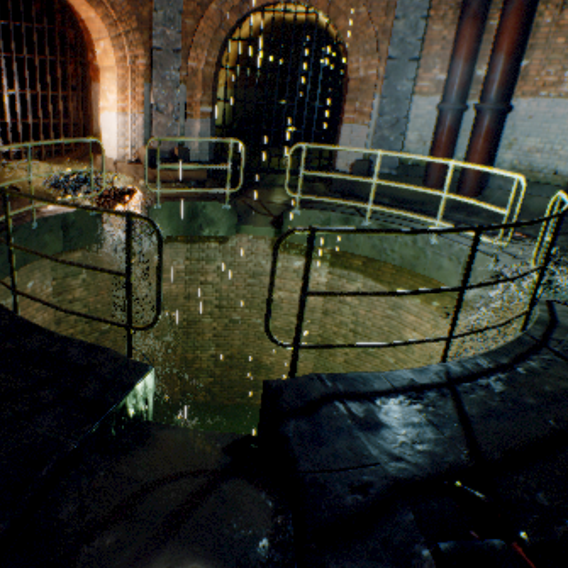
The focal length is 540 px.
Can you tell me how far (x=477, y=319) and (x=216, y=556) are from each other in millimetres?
7591

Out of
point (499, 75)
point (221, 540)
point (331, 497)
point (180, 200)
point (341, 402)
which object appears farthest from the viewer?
point (499, 75)

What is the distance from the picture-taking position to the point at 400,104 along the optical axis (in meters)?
13.5

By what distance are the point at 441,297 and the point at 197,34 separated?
8335 mm

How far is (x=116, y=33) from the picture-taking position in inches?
500

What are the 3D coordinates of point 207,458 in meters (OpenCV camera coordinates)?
(-0.57, 1.30, 3.85)

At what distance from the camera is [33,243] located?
28.4ft

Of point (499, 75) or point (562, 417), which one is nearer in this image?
point (562, 417)

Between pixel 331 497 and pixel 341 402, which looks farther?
pixel 341 402

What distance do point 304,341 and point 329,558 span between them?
9734 millimetres

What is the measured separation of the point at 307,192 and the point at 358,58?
3160 mm

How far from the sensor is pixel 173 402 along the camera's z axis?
12927mm

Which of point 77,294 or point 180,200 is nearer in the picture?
point 77,294

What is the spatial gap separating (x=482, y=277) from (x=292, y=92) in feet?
69.7

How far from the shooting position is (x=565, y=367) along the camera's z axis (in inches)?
210

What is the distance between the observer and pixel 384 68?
13620 mm

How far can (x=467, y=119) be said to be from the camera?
13073 millimetres

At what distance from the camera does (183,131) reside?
14.0m

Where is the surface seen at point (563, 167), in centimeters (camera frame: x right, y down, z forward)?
(521, -212, 1189)

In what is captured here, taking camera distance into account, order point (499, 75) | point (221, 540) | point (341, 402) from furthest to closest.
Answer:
point (499, 75)
point (341, 402)
point (221, 540)

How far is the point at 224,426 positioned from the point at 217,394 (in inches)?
38.4

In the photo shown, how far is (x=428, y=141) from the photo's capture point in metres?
13.6

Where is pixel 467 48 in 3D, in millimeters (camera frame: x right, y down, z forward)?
(3493, -4595, 12331)
